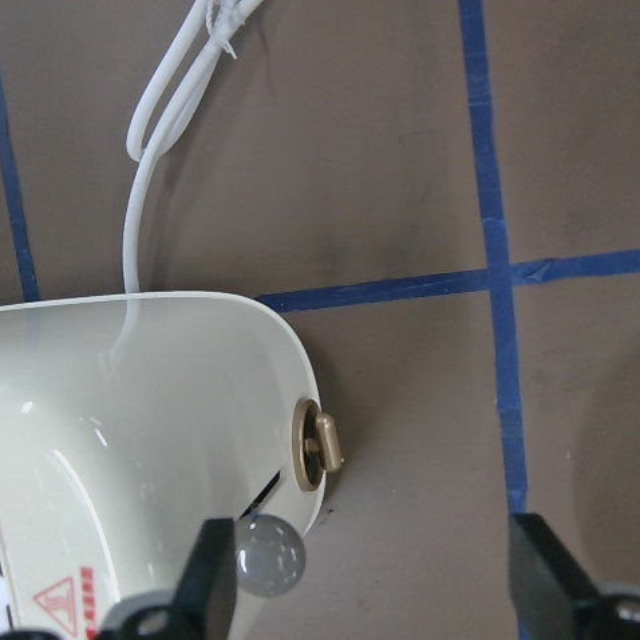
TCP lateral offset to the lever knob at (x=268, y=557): left 3 centimeters
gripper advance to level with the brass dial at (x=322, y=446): 11 centimeters
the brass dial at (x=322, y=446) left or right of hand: left
